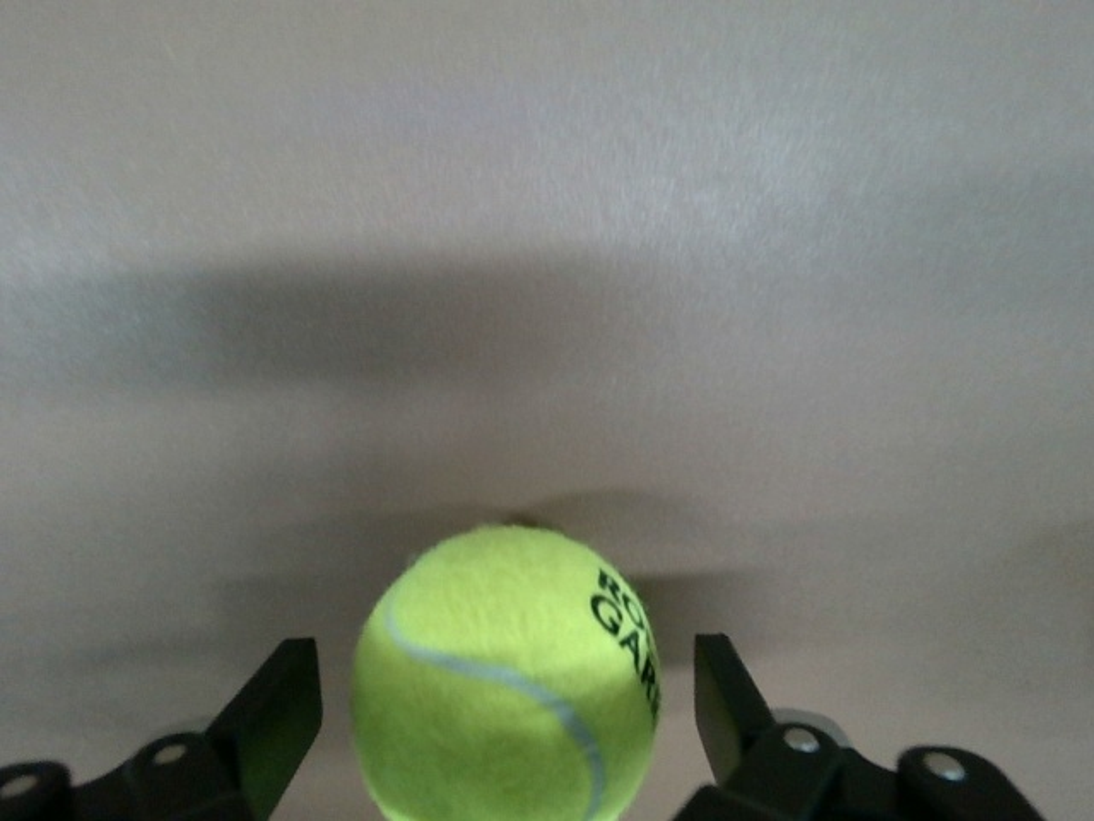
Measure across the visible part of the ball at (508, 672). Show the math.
True size ~ 6.0 cm
Endpoints: (352, 672), (660, 672)
Size in the image = 660 - 352 = 308 px
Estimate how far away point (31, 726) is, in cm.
17.7
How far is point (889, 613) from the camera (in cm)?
17.3
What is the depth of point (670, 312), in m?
0.153
